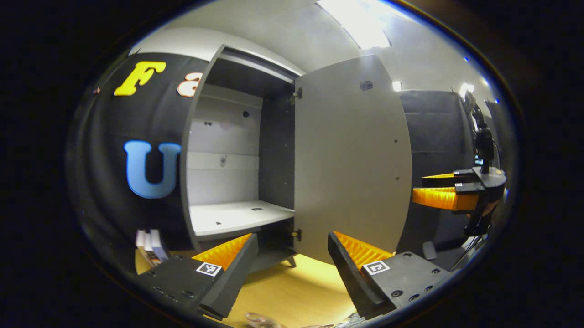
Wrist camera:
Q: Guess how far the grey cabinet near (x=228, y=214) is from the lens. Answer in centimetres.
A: 43.6 cm.
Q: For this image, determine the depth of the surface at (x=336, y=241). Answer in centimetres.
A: 11.8 cm.
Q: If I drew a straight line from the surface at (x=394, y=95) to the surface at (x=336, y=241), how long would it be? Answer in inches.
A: 15.2 in.
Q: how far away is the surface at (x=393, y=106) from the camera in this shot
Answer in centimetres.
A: 26.6 cm.
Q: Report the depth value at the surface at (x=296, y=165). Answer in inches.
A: 20.1 in.
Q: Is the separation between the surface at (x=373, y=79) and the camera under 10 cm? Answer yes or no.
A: No.
